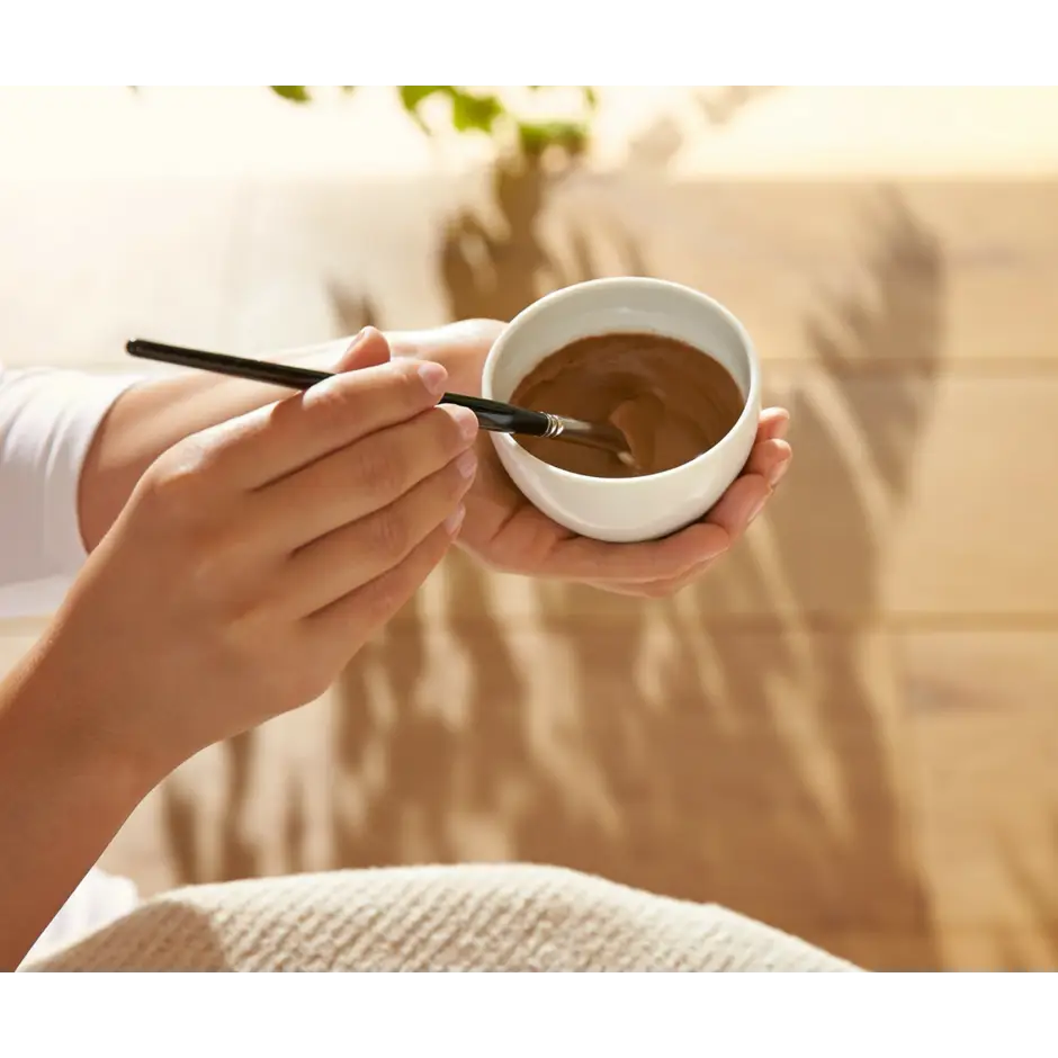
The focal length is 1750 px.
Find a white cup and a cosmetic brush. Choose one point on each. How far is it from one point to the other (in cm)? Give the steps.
White cup: pixel (626, 494), depth ≈ 52.4 cm
Cosmetic brush: pixel (476, 405), depth ≈ 51.7 cm
Gap across the image ≈ 5.2 cm
Depth gap = 52.4 − 51.7 = 0.7 cm
Total distance = √(gap across the image² + depth gap²) = √(5.2² + 0.7²) = 5.2 cm
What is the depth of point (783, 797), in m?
0.786
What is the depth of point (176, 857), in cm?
78.2
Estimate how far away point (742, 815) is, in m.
0.783
